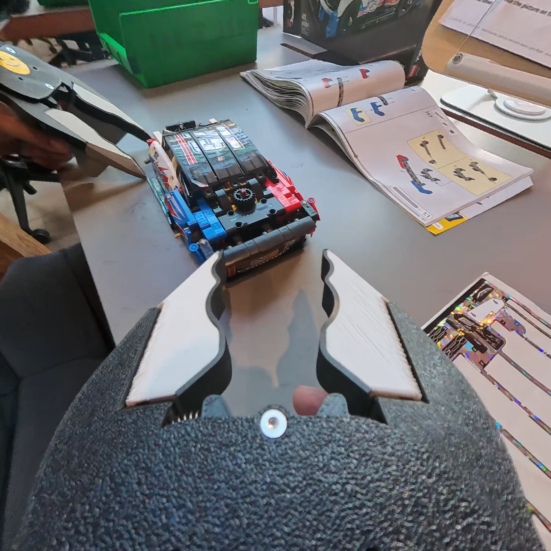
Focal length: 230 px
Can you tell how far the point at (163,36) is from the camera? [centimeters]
Roughly 41.9 cm.
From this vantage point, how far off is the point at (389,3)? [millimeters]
Around 437 mm.
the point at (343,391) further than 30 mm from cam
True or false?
True
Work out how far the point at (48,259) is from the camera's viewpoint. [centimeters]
Maybe 35.6 cm.
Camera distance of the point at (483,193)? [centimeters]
Estimated at 28.7 cm.
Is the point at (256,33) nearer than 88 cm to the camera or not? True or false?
True
